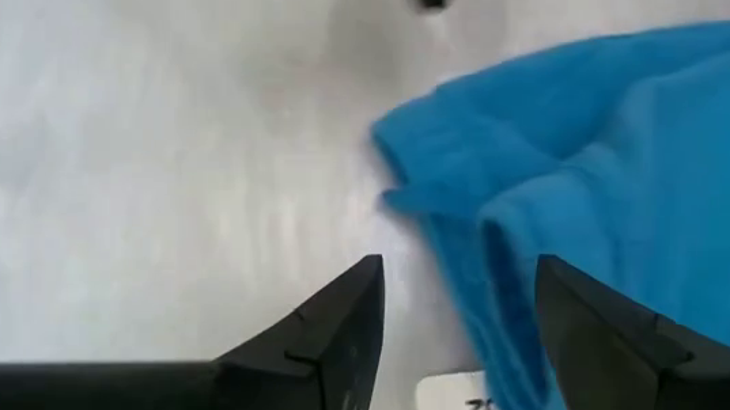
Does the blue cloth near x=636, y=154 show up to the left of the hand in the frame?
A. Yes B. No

B.

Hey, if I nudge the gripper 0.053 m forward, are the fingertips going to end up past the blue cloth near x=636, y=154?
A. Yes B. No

B.

